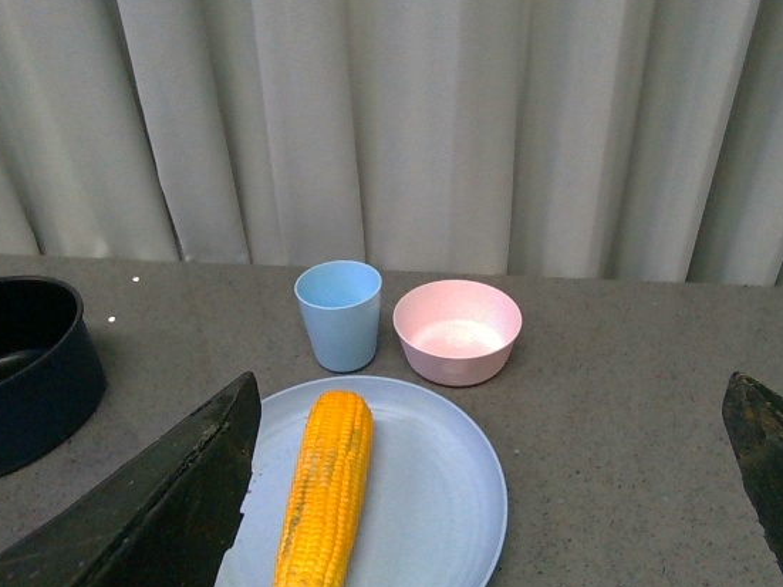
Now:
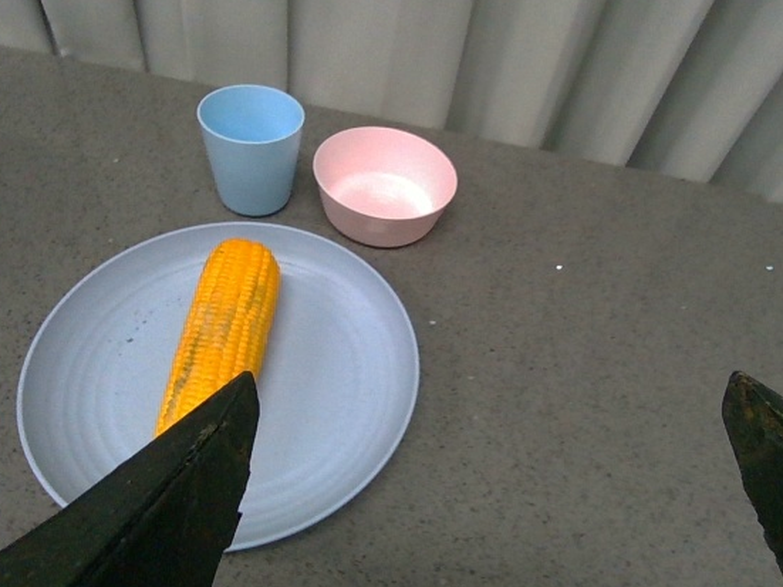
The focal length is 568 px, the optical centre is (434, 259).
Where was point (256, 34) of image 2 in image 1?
[337, 220]
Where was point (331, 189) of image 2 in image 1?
[411, 340]
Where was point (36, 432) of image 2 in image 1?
hidden
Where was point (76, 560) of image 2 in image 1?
on the gripper
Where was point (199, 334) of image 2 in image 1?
[308, 476]
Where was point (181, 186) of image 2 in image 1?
[284, 354]
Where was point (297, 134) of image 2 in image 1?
[377, 295]
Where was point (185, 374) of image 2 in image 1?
[298, 513]
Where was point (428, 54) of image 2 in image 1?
[482, 212]
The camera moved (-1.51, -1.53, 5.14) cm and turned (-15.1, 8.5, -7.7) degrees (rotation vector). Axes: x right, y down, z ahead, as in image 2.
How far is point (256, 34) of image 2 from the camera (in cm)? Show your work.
Match in image 1: (337, 220)
Lens distortion: small
With the camera's turn undone = (337, 220) rotated by (15.1, -8.5, 7.7) degrees = (256, 38)
Disparity in y = 38 − 34 = 4 px, too small to triangulate
Depth by eye ≈ 54.3 cm
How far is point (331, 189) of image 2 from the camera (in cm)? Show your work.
Match in image 1: (411, 340)
Lens distortion: small
With the camera's turn undone = (411, 340) rotated by (15.1, -8.5, 7.7) degrees = (325, 180)
Disparity in y = 180 − 189 = -9 px, too small to triangulate
Depth by eye ≈ 49.5 cm
